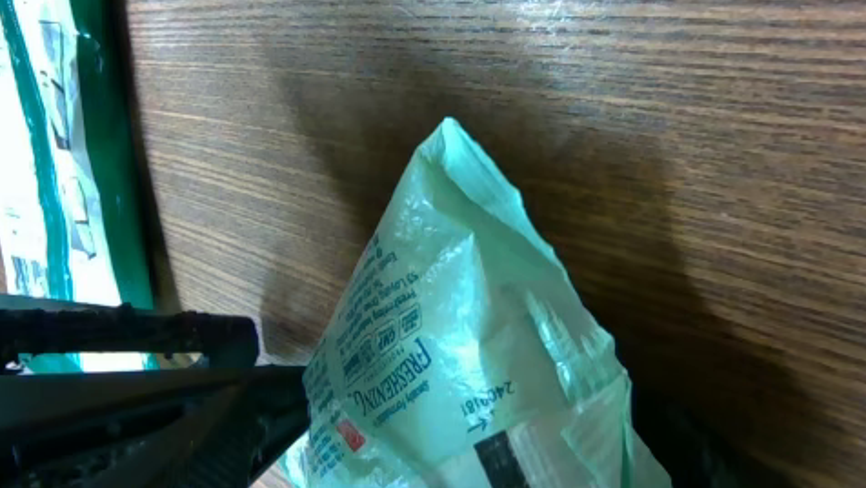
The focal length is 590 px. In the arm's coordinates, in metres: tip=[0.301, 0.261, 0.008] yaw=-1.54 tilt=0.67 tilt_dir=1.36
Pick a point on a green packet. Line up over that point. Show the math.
Green packet: pixel (473, 434)
Going straight down, the gripper lands at: (444, 415)
Offset right in the image ~ 0.013 m
Offset up in the image ~ 0.010 m (measured in the arm's xy plane; from this camera angle, the point appears below the landing spot)
Image right, in the arm's axes = (cos(yaw), sin(yaw)) = (cos(-1.54), sin(-1.54)) = (0.031, -1.000)
Image up, in the arm's axes = (-sin(yaw), cos(yaw)) = (1.000, 0.031)
Move = offset right * image right + offset up * image up = 0.013 * (0.031, -1.000) + 0.010 * (1.000, 0.031) = (0.010, -0.013) m
Goal = tip + move = (0.301, 0.261) + (0.010, -0.013) = (0.311, 0.248) m
Distance to move = sqrt(0.010**2 + (-0.013)**2) = 0.016 m
Lined up before moving (within 0.02 m)? 0.016 < 0.02, so yes
